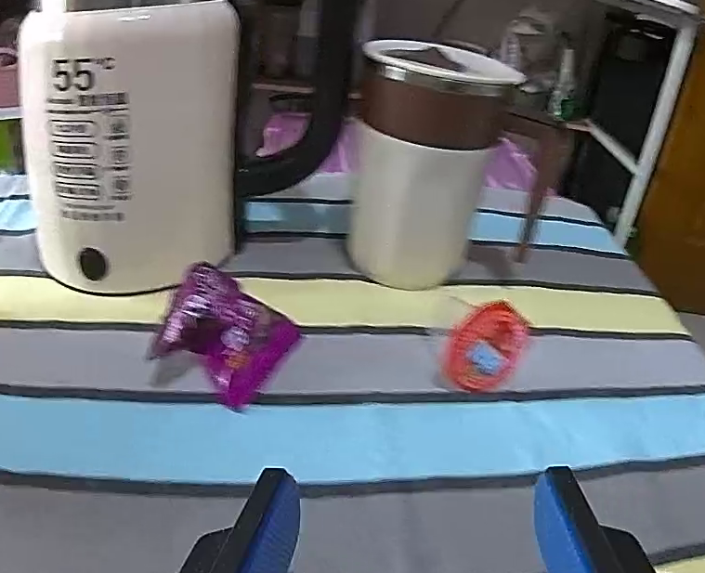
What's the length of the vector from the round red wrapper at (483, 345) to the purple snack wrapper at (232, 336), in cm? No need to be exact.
about 12 centimeters
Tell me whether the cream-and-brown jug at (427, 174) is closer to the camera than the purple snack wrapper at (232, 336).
no
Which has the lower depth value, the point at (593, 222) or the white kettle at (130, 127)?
the white kettle at (130, 127)
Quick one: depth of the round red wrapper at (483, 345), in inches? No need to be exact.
about 11 inches
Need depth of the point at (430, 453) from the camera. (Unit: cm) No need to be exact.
about 24 centimeters
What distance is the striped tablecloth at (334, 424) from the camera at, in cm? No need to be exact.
about 25 centimeters
